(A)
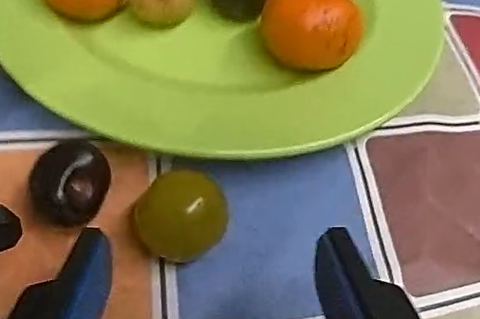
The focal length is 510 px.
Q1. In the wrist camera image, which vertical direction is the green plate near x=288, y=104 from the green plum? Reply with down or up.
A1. Up.

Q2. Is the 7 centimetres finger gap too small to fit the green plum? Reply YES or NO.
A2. NO.

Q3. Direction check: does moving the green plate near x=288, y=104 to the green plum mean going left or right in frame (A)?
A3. Left.

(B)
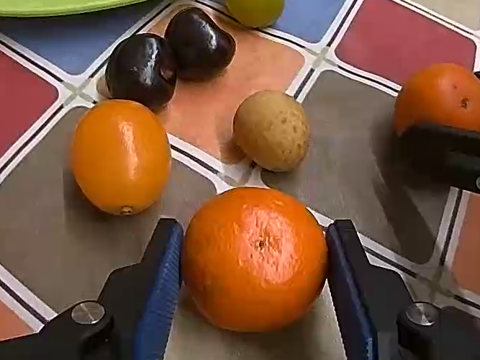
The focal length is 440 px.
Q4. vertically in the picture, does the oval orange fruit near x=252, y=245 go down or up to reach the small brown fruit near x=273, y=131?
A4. Up.

